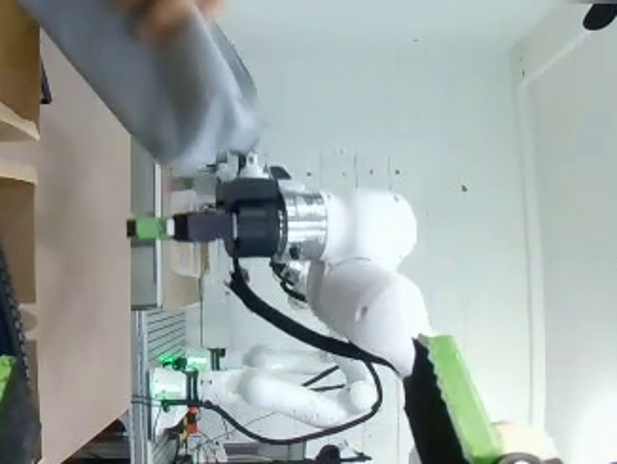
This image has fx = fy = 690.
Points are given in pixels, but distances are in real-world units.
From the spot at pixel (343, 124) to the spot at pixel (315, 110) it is 0.18 metres.
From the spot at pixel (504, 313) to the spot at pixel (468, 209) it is 0.62 metres.
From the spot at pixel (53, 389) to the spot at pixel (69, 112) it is 0.35 metres.
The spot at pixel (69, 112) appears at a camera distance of 0.84 metres.
